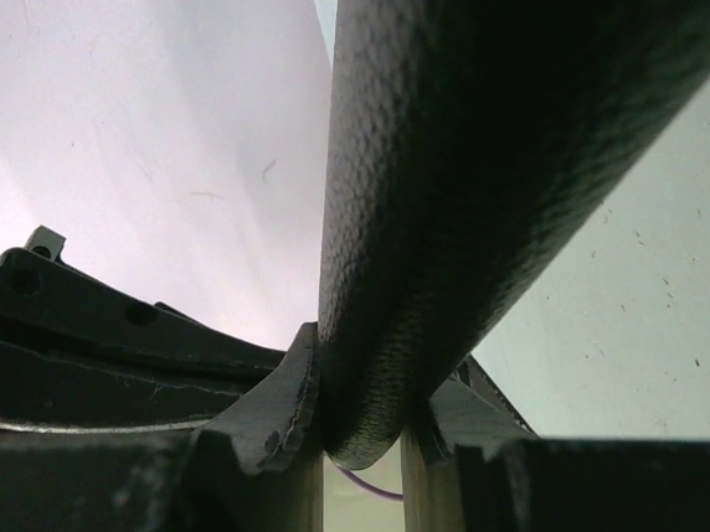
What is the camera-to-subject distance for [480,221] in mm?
49

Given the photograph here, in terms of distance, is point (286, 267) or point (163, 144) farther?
point (286, 267)

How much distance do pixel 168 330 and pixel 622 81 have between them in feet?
0.489

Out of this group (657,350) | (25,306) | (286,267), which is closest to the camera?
(25,306)

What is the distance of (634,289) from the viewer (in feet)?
0.615

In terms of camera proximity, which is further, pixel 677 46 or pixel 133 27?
pixel 133 27

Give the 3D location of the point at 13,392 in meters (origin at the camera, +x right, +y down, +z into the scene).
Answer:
(-0.089, 0.033, 0.140)

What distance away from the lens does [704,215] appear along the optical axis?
0.145 meters

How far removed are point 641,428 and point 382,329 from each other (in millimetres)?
191

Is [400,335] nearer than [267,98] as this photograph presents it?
Yes

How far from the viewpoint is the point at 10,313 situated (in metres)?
0.147

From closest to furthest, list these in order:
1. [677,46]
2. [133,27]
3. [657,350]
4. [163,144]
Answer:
[677,46], [657,350], [133,27], [163,144]

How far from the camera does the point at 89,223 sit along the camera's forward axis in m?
0.740

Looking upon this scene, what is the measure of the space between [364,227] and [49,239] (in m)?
0.158

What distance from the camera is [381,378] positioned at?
0.270 ft

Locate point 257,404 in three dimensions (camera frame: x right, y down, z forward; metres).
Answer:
(-0.016, 0.023, 0.088)

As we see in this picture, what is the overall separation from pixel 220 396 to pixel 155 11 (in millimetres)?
657

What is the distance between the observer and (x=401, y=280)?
0.202 ft

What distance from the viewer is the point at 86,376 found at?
0.149 meters

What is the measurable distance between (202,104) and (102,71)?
0.125 meters

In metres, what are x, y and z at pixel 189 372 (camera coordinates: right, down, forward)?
(-0.048, 0.031, 0.157)

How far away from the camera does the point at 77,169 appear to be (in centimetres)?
71.3
